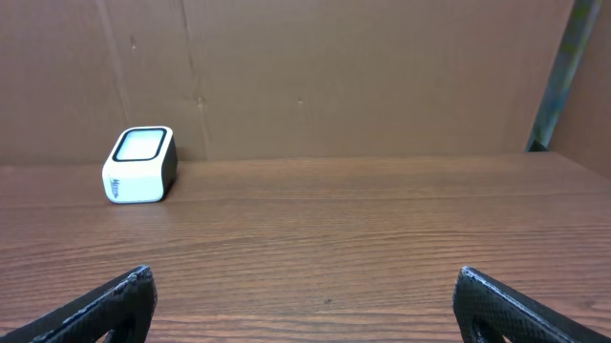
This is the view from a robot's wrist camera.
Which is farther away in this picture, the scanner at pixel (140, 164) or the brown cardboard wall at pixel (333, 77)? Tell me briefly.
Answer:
Farther: the brown cardboard wall
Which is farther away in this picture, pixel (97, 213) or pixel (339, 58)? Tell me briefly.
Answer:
Farther: pixel (339, 58)
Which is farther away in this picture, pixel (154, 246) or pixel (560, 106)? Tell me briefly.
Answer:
Farther: pixel (560, 106)
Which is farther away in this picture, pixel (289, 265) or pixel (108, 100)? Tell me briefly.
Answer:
Farther: pixel (108, 100)
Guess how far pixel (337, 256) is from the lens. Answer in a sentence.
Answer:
Its depth is about 37.1 centimeters.
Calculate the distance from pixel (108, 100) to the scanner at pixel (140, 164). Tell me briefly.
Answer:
approx 21.0 centimeters
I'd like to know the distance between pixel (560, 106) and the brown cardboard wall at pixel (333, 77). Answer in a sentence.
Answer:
That's roughly 47.4 centimeters.
